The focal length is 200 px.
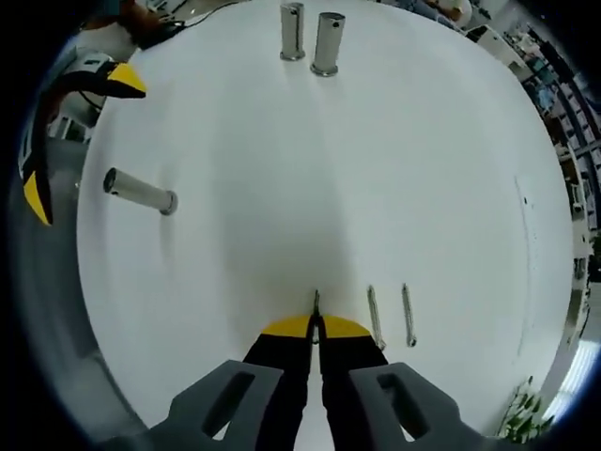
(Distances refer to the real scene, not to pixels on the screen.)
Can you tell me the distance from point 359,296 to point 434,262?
0.066 m

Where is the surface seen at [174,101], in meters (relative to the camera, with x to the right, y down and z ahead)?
(-0.134, -0.126, 0.131)

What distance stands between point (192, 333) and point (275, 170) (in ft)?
0.436

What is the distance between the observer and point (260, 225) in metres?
0.125

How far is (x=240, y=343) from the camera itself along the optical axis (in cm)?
11.6

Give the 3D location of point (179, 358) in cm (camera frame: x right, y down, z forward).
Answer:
(-10.5, 10.4, 11.0)

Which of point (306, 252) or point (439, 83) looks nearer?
point (306, 252)

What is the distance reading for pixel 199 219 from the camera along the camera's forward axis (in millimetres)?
123

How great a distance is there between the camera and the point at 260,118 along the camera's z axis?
133mm

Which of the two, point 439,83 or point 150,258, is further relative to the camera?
point 439,83

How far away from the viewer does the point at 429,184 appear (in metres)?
0.137

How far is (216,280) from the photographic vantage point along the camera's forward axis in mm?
119

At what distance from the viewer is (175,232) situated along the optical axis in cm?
12.0

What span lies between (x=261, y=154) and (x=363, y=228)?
3.43 inches

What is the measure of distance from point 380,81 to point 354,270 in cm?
17.8

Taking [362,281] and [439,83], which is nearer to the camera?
[362,281]

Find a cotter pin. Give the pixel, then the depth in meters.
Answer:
(315, 306), 0.120 meters

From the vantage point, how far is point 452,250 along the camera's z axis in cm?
13.3
